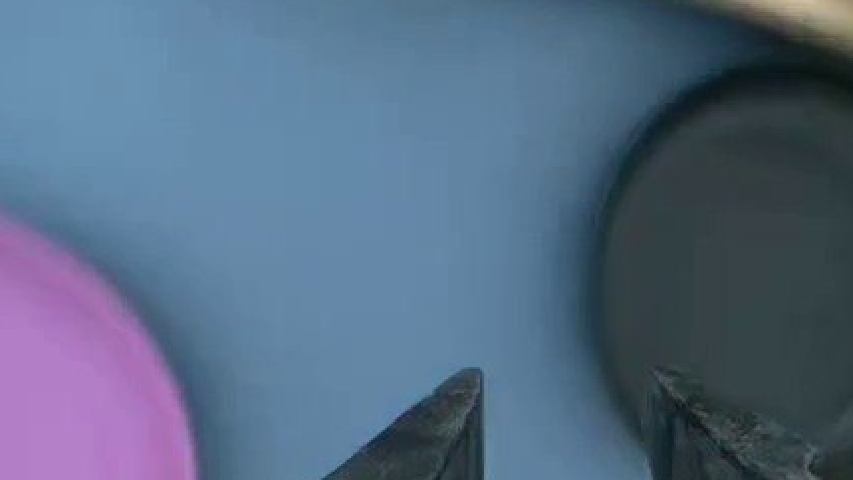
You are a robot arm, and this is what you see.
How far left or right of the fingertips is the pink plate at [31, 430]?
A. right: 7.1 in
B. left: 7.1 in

B. left: 7.1 in

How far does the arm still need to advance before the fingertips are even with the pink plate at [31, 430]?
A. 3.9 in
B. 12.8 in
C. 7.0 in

A. 3.9 in

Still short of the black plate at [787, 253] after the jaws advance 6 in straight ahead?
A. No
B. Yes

B. Yes

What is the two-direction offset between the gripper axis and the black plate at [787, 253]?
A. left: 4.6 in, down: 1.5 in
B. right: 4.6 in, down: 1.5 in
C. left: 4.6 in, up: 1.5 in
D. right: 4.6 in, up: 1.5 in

B. right: 4.6 in, down: 1.5 in

